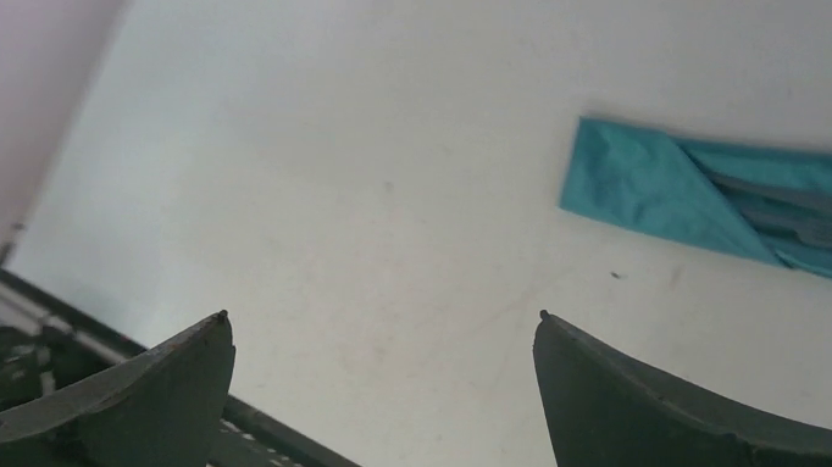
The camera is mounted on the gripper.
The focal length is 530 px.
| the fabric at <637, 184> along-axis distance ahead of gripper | 25.6 cm |
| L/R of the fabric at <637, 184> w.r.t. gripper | right |
